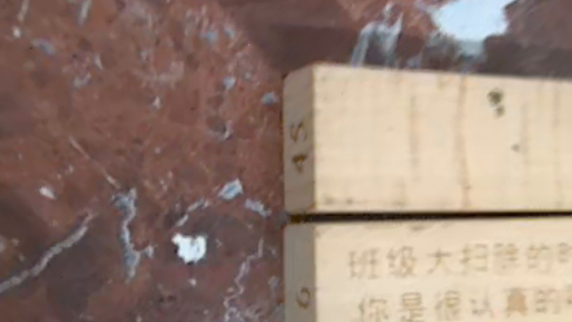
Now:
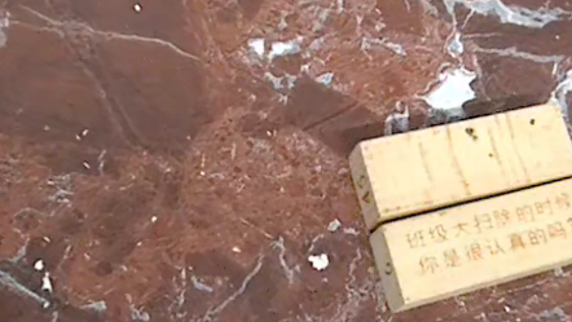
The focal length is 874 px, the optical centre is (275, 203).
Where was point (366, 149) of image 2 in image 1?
[324, 80]
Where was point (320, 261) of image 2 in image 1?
[191, 248]
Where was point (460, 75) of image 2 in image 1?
out of view
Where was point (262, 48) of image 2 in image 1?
out of view
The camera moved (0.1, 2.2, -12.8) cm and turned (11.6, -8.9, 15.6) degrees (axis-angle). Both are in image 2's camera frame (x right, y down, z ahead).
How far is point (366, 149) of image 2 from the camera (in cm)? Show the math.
Match in image 1: (324, 80)
Lens distortion: small, but non-square pixels can throw off triangulation
Depth by eye ~ 28.5 cm
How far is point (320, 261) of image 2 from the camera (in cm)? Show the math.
Match in image 1: (191, 248)
Lens distortion: small
Corrected for the turn = (191, 248) rotated by (-11.6, 8.9, -15.6) degrees = (366, 431)
Shift in y = 431 - 261 = 170 px
Pixels from centre = 431 - 203 = 228 px
Depth = (focal length * move down - pixels from centre * move ahead) / shift = (874 * 2.2 - 228 * (-12.8)) / 170 = (1922.8 - (-2918.4)) / 170 = 4841.2 / 170 = 28.5 cm
